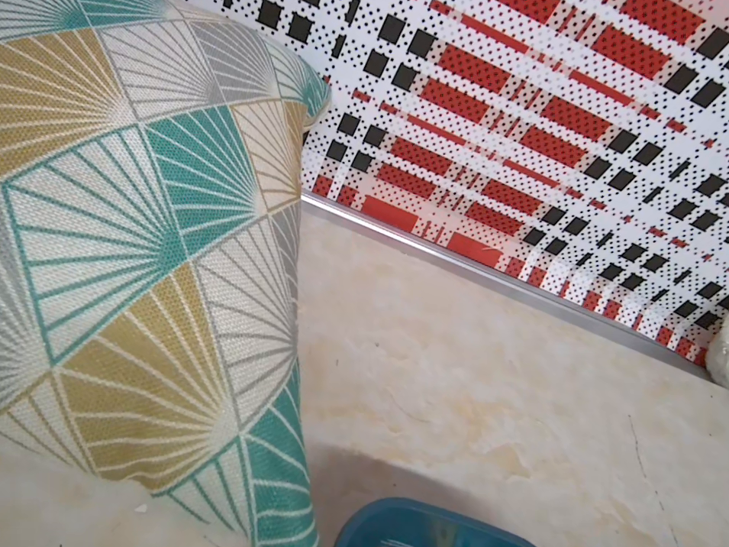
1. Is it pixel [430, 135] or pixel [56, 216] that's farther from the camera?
Farther: pixel [430, 135]
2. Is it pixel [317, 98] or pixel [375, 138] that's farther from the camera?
Farther: pixel [375, 138]
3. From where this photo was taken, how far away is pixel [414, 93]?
About 53.4 cm from the camera.
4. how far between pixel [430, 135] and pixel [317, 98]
~14.0 cm
